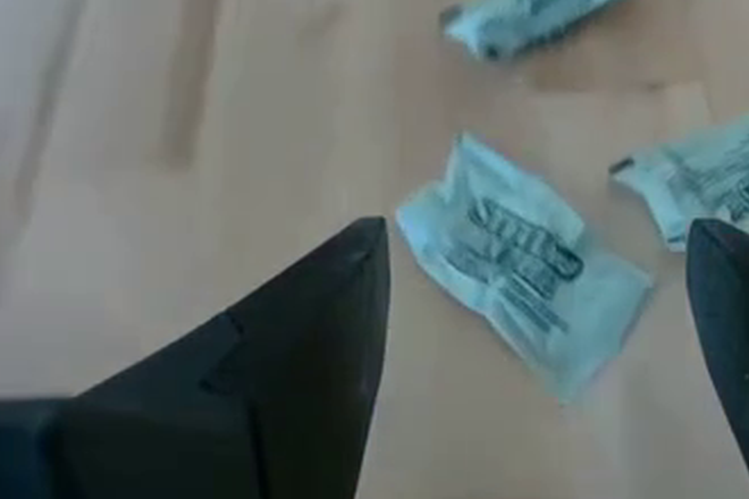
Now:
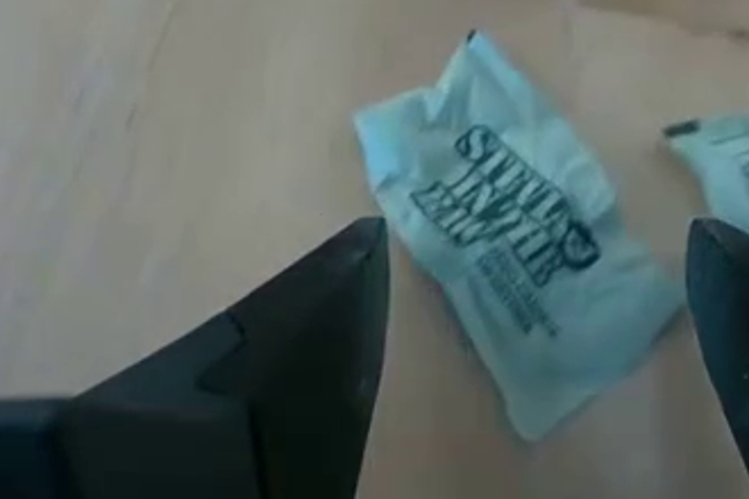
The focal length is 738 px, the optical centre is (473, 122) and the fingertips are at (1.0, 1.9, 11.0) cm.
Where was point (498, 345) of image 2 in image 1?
[528, 346]
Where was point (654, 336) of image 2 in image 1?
[634, 316]
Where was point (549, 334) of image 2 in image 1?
[562, 329]
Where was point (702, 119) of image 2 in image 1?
[634, 154]
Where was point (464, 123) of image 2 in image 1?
[470, 199]
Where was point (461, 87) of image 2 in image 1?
[462, 174]
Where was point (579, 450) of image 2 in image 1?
[595, 413]
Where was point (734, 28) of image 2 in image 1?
[645, 83]
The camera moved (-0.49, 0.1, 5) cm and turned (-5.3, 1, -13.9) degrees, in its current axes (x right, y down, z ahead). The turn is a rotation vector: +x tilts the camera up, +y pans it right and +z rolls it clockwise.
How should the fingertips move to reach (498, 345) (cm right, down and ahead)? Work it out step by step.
Match in image 1: (528, 346)
Lens distortion: small
With the camera's turn undone = (528, 346) rotated by (5.3, -1, 13.9) degrees = (468, 279)
Parallax in y = 279 - 345 = -66 px
Pixels from centre = 279 - 122 = 157 px
Depth = (focal length * move down - pixels from centre * move ahead) / parallax = (738 * 0.1 - 157 * 5) / (-66) = (73.8 - 785) / (-66) = -711.2 / (-66) = 10.8 cm
Right of the camera = (x - centre x) * depth / focal length = (498 - 473) * 10.8 / 738 = 0.4 cm
Down from the camera = (y - centre y) * depth / focal length = (345 - 122) * 10.8 / 738 = 3.3 cm
From the fingertips = (right, down, depth) - fingertips = (0.4, 3.3, 10.8) - (1.0, 1.9, 11.0) = (-0.6, 1.4, -0.2) cm
Between the fingers? maybe
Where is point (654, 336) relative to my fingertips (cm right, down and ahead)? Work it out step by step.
Match in image 1: (634, 316)
Lens distortion: small
With the camera's turn undone = (634, 316) rotated by (5.3, -1, 13.9) degrees = (575, 275)
Parallax in x = 575 - 654 = -79 px
Pixels from centre = 575 - 473 = 102 px
Depth = (focal length * move right - pixels from centre * move ahead) / parallax = (738 * (-0.49) - 102 * 5) / (-79) = (-361.62 - 510) / (-79) = -871.62 / (-79) = 11.0 cm
Right of the camera = (x - centre x) * depth / focal length = (654 - 473) * 11.0 / 738 = 2.7 cm
Down from the camera = (y - centre y) * depth / focal length = (336 - 122) * 11.0 / 738 = 3.2 cm
From the fingertips = (right, down, depth) - fingertips = (2.7, 3.2, 11.0) - (1.0, 1.9, 11.0) = (1.7, 1.3, 0.0) cm
Between the fingers? maybe
